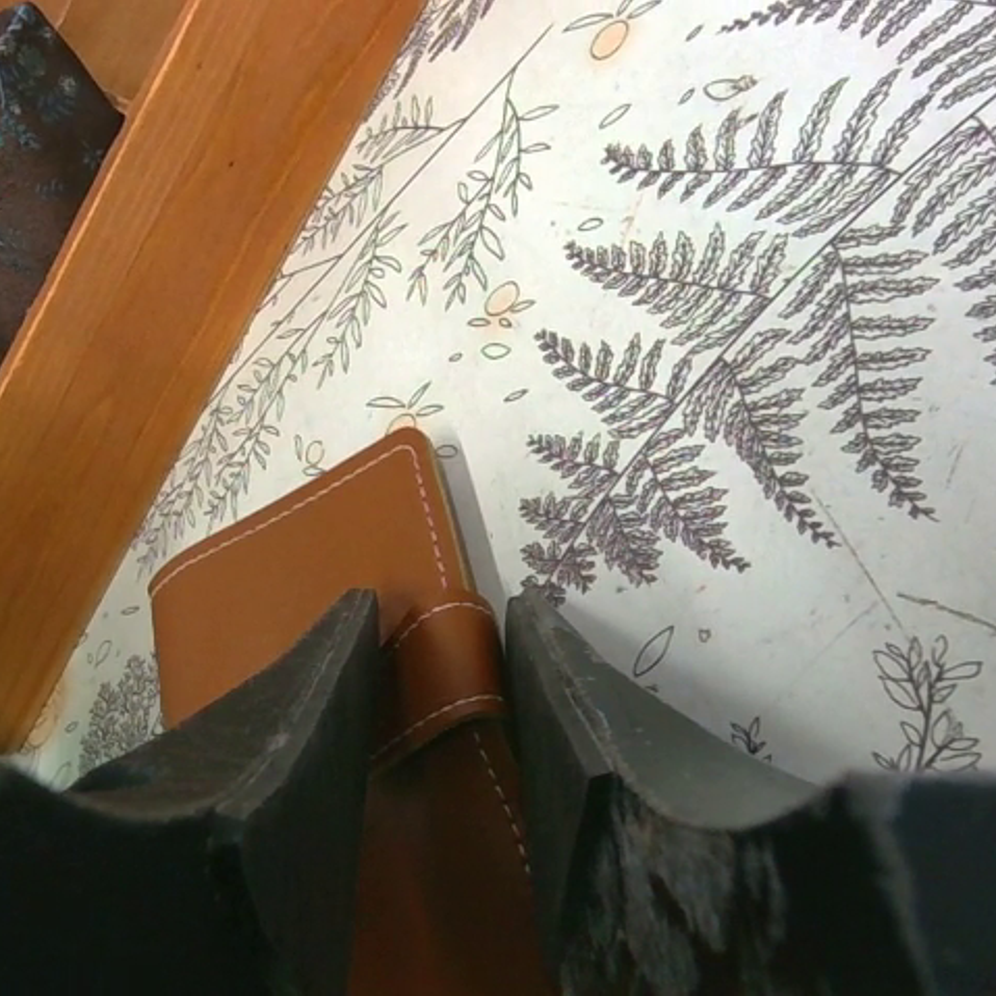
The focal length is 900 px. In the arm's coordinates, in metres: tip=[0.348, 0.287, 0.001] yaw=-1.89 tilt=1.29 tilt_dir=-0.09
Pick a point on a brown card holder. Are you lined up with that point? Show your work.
Brown card holder: at (360, 533)
Going straight down, the gripper lands at: (446, 617)
Error right in the image ≈ -0.018 m
Error up in the image ≈ 0.017 m
Image right, in the arm's axes = (cos(yaw), sin(yaw)) = (cos(-1.89), sin(-1.89)) = (-0.314, -0.949)
Image up, in the arm's axes = (-sin(yaw), cos(yaw)) = (0.949, -0.314)
Move = error right × image right + error up × image up = -0.018 × (-0.314, -0.949) + 0.017 × (0.949, -0.314) = (0.022, 0.012) m
Target = tip + move = (0.348, 0.287) + (0.022, 0.012) = (0.370, 0.299) m
Length of the move = √(0.022² + 0.012²) = 0.025 m
Lined up (within 0.02 m)? 0.025 ≥ 0.02, so no
